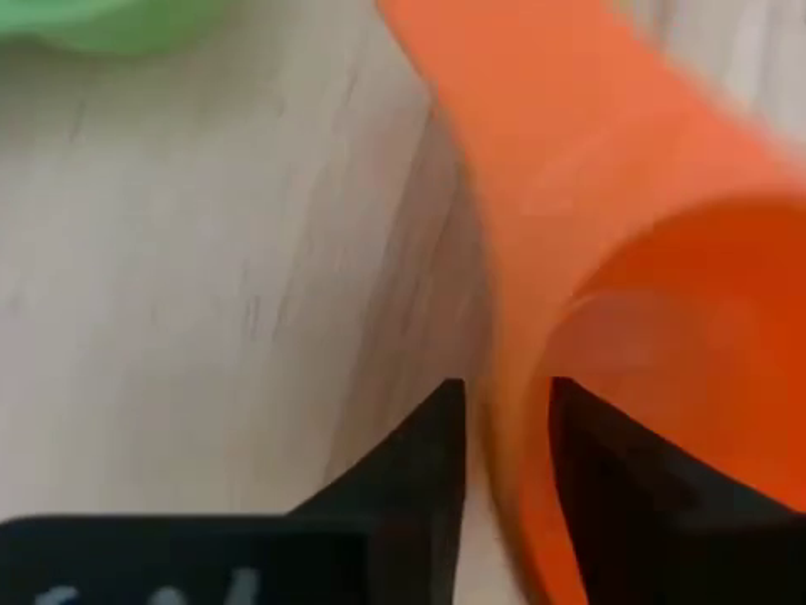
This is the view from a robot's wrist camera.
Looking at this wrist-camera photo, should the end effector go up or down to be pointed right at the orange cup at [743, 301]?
up
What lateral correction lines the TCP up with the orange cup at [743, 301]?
right 0.055 meters
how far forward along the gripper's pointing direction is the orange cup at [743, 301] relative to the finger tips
0.022 meters
